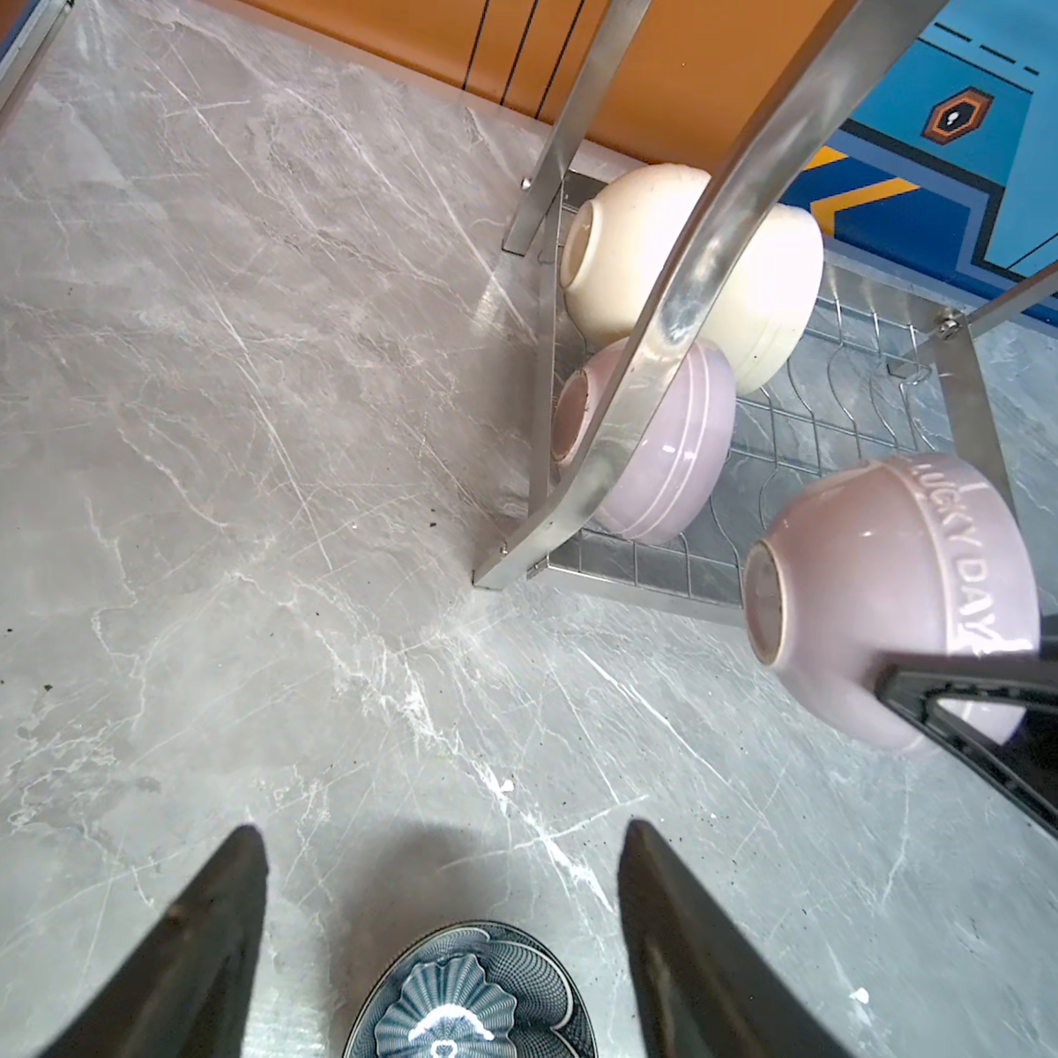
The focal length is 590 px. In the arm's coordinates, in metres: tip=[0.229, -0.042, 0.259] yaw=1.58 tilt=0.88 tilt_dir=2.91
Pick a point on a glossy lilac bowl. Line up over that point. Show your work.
Glossy lilac bowl: at (885, 567)
Going straight down, the gripper lands at: (322, 798)
Error right in the picture ≈ 0.171 m
Error up in the picture ≈ 0.071 m
Picture right, in the arm's axes = (cos(yaw), sin(yaw)) = (cos(1.58), sin(1.58)) = (-0.009, 1.000)
Picture up, in the arm's axes = (-sin(yaw), cos(yaw)) = (-1.000, -0.009)
Move = error right × picture right + error up × picture up = 0.171 × (-0.009, 1.000) + 0.071 × (-1.000, -0.009) = (-0.073, 0.170) m
Target = tip + move = (0.229, -0.042) + (-0.073, 0.170) = (0.156, 0.128) m
Distance to move = √((-0.073)² + 0.170²) = 0.185 m
Lined up to begin with (within 0.02 m)? 0.185 ≥ 0.02, so no
